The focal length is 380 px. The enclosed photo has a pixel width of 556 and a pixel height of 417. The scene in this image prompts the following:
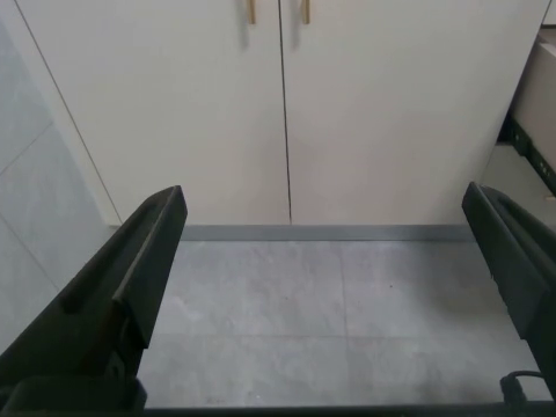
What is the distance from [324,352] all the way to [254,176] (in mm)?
391

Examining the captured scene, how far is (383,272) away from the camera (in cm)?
91.0

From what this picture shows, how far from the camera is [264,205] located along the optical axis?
2.841 feet

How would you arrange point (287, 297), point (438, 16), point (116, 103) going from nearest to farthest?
point (438, 16) → point (116, 103) → point (287, 297)

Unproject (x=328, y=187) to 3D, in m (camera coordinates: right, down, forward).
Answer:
(0.110, -0.047, 0.816)

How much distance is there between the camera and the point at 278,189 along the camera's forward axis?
82.9 cm

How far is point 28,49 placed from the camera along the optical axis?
0.638 meters

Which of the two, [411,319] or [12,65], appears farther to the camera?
[411,319]

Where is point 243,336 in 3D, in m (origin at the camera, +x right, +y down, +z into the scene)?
(-0.071, 0.268, 0.790)

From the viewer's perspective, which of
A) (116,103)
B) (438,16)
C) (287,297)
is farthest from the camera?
(287,297)

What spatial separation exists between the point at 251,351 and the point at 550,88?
709 millimetres

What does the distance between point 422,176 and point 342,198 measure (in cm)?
17.6

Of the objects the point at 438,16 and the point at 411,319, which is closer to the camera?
the point at 438,16

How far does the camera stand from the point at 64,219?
748mm

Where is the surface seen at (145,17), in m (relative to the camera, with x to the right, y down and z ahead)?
(-0.205, -0.296, 0.597)

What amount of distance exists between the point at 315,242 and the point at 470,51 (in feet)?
1.895

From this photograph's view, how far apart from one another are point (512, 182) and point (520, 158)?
6.5 centimetres

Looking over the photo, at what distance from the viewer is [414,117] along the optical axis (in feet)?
2.254

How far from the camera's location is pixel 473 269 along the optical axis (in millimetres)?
897

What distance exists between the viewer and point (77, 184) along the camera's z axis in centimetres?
79.9

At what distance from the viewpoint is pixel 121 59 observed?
0.646m

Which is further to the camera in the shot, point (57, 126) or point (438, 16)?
point (57, 126)

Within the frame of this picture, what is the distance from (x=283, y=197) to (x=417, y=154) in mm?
299
